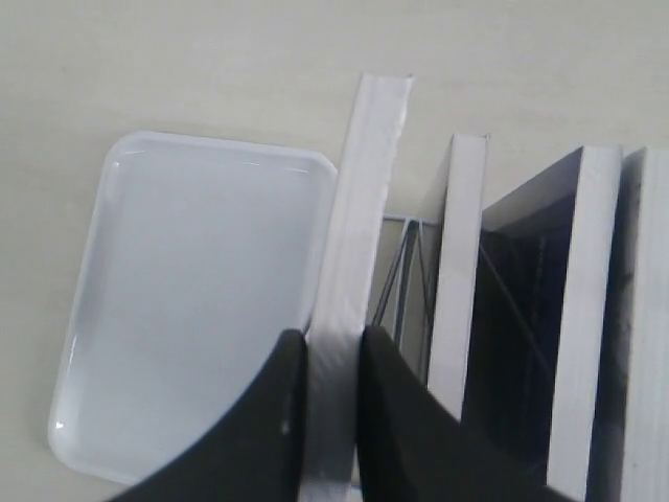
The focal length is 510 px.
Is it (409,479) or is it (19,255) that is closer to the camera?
(409,479)

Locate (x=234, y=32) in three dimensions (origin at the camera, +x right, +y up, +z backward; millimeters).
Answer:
(-81, 162, -427)

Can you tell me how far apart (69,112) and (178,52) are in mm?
107

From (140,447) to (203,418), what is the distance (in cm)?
5.3

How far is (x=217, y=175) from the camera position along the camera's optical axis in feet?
1.340

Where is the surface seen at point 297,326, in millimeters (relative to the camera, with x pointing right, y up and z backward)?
(-26, -71, -378)

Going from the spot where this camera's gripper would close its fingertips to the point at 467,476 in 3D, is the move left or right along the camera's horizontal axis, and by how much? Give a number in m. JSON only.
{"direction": "right", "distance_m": 0.017}

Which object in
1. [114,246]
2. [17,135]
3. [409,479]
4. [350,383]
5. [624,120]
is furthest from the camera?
[17,135]

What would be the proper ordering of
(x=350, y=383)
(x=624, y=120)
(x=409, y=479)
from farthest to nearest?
(x=624, y=120)
(x=350, y=383)
(x=409, y=479)

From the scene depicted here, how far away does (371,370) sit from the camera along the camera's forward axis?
96 mm

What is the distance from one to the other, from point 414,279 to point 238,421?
303 millimetres

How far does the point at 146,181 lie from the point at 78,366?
0.504 feet

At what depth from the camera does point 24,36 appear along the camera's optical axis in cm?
46.2

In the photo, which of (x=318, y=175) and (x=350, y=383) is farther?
(x=318, y=175)

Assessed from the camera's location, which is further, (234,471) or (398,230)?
(398,230)

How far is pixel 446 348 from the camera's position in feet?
0.518

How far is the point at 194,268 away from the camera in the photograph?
400 millimetres

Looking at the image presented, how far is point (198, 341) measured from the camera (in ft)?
1.280

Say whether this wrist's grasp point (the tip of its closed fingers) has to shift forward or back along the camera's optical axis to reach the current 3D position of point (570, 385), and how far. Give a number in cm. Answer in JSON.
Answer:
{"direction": "forward", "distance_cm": 3.1}

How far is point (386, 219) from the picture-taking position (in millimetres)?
383

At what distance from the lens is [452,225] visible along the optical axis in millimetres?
164

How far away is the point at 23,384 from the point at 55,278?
0.282 feet

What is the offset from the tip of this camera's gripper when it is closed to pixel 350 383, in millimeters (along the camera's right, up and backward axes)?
(4, 0, 13)

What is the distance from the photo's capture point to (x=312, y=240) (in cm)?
38.6

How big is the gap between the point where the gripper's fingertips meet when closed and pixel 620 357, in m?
0.089

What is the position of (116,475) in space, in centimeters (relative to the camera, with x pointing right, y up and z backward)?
(-16.0, -18.2, -38.5)

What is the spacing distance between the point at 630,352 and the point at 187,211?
13.07 inches
